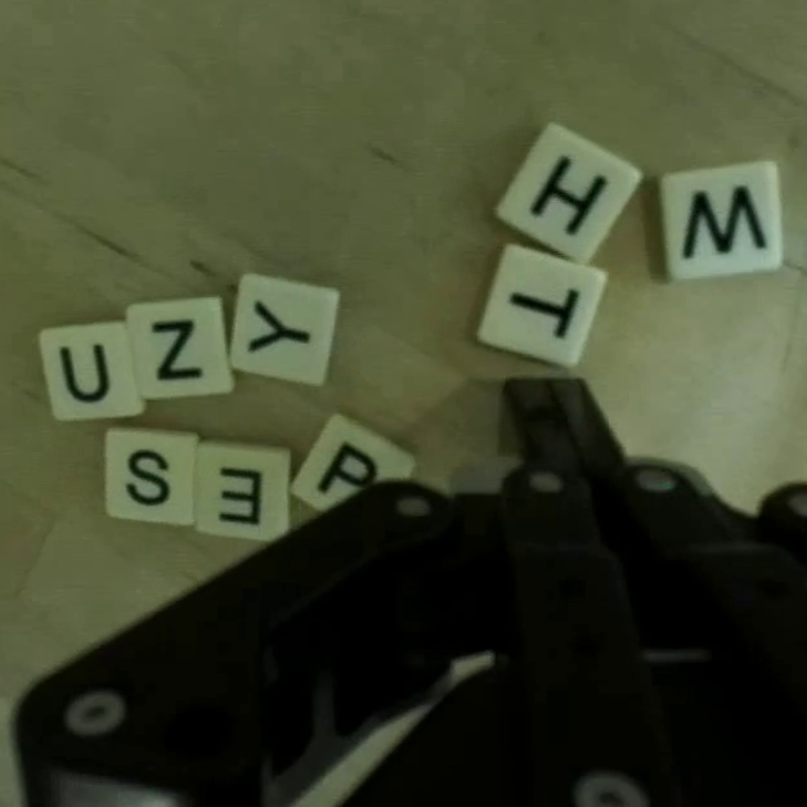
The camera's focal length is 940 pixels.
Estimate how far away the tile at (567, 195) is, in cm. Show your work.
True size: about 1.9 cm
Edge pixels: (541, 242), (597, 145)
Size in pixels = sqrt((597 - 541)^2 + (242 - 145)^2) = 112 px
Depth = focal length * true size / size in pixels = 940 * 1.9 / 112 = 15.9 cm
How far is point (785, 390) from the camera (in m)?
0.170
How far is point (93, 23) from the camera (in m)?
0.175
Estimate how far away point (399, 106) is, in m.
0.170
